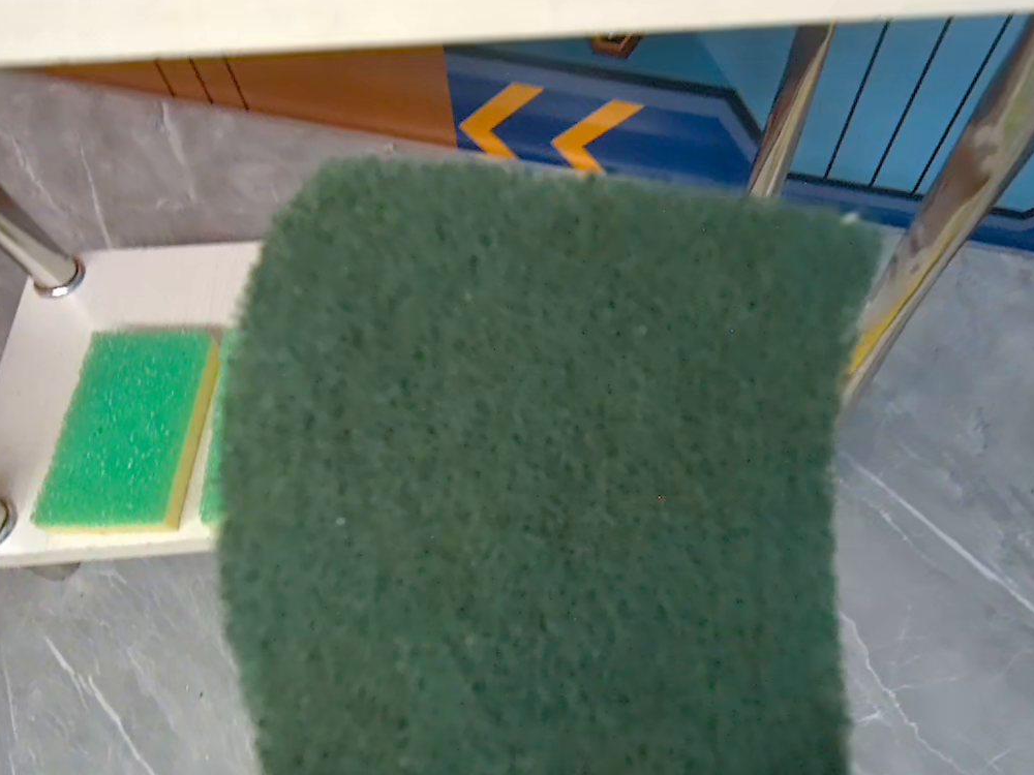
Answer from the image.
Judging by the image, how wide do you think the green-topped sponge at 121,463 is? 7.8 centimetres
How long is the green-topped sponge at 121,463, measured along its longest visible side? 11.6 centimetres
Report the point-to-point distance between the green-topped sponge at 121,463 and the dark-green sponge at 536,372. 39.7 centimetres
What's the camera's distance to the green-topped sponge at 121,463? 38.1 centimetres
